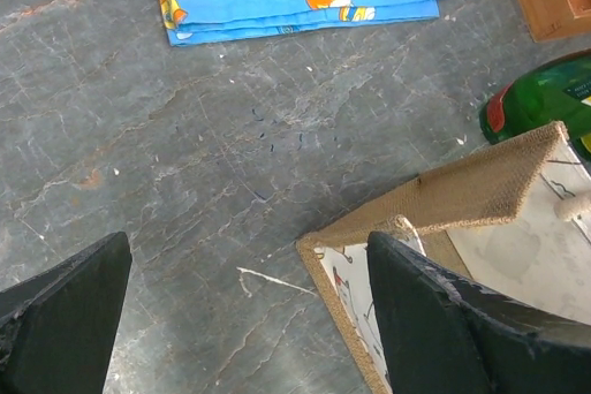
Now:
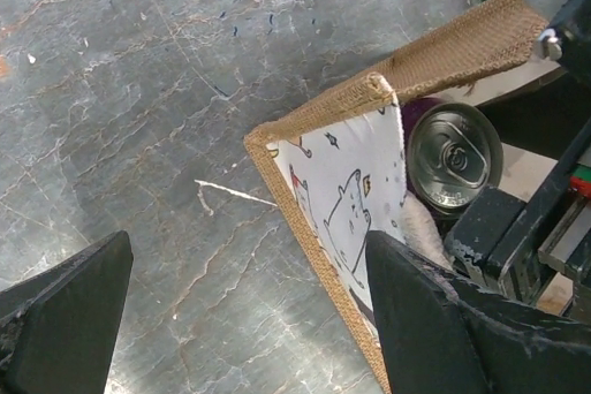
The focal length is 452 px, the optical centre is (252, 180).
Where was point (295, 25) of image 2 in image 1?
[320, 142]
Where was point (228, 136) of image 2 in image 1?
[265, 232]
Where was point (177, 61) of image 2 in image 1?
[226, 172]
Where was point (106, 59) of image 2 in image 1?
[171, 171]
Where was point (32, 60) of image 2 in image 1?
[117, 172]
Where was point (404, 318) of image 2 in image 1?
on the gripper
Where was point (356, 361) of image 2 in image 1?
out of view
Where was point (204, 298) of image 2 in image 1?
[242, 368]
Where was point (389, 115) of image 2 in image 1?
moved
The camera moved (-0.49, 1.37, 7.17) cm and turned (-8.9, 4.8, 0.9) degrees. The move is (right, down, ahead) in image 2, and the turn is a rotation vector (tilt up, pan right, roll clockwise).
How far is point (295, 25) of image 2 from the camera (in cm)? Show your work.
Match in image 1: (320, 142)
Lens distortion: small
Without the rotation = (320, 142) rotated by (8.9, -4.8, -0.9) degrees = (282, 70)
Disparity in y = 70 − 25 = 45 px
Pixels from centre = 70 − 180 = -110 px
Depth = (focal length × move down − pixels from centre × move ahead) ÷ disparity = (452 × 1.37 − (-110) × 7.17) ÷ 45 = (619.24 − (-788.7)) ÷ 45 = 1407.94 ÷ 45 = 31.3 cm
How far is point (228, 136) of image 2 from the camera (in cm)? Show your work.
Match in image 1: (265, 232)
Lens distortion: small
Without the rotation = (265, 232) rotated by (8.9, -4.8, -0.9) degrees = (227, 162)
Disparity in y = 162 − 136 = 26 px
Pixels from centre = 162 − 180 = -18 px
Depth = (focal length × move down − pixels from centre × move ahead) ÷ disparity = (452 × 1.37 − (-18) × 7.17) ÷ 26 = (619.24 − (-129.06)) ÷ 26 = 748.3 ÷ 26 = 28.8 cm
